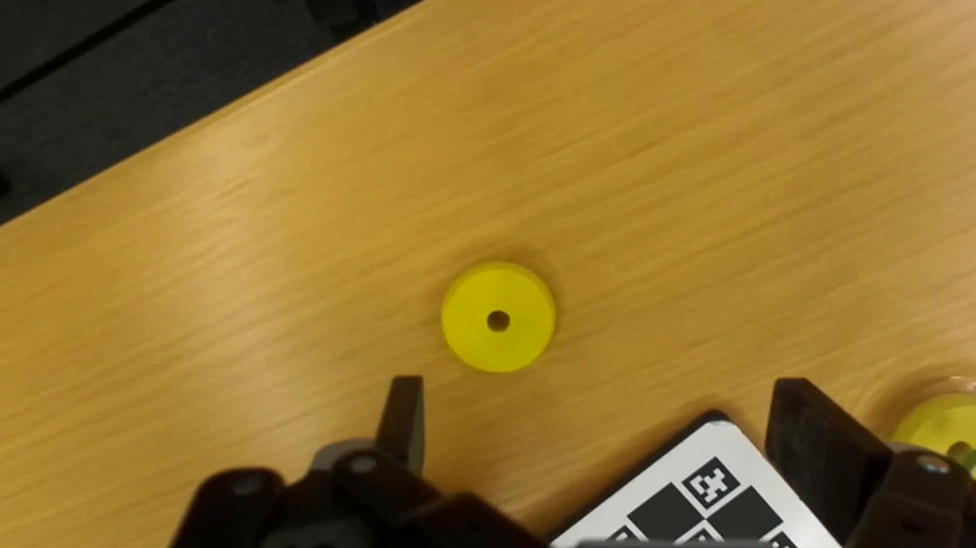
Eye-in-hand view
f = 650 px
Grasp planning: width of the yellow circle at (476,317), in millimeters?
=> It measures about 36 millimeters.
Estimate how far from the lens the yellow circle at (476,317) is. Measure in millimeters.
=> 204 millimeters from the camera.
